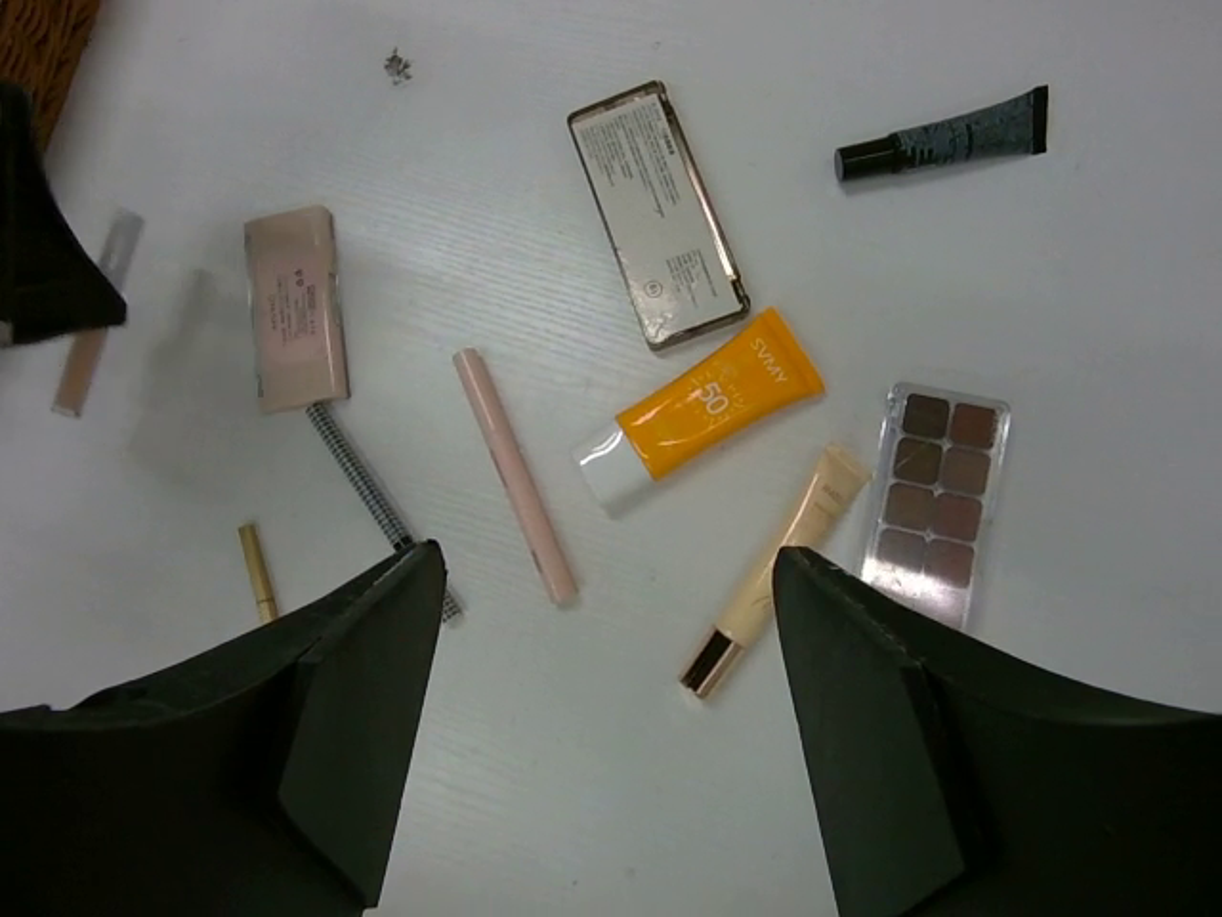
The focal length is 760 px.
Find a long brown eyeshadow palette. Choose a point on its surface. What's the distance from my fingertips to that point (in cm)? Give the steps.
Where the fingertips would meet: pixel (604, 561), depth: about 14.9 cm
Long brown eyeshadow palette: pixel (944, 438), depth: about 33.2 cm
Ahead = object depth - fingertip depth = 33.2 - 14.9 = 18.3 cm
Right of the fingertips: about 15.1 cm
Down from the fingertips: about -2.8 cm
Total distance = sqrt(ahead^2 + right^2 + down^2) = sqrt(18.3^2 + 15.1^2 + (-2.8)^2) = 23.9 cm
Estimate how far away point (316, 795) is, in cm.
8.9
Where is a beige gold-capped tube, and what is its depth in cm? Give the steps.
Location: (842, 476)
Edge pixels: (689, 688), (853, 455)
Apparent size = sqrt((853 - 689)^2 + (688 - 455)^2) = 285 px
Real size: about 12.5 cm
Depth = focal length * real size / apparent size = 760 * 12.5 / 285 = 33.3 cm
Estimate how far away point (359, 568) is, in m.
0.365
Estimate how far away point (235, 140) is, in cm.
40.7
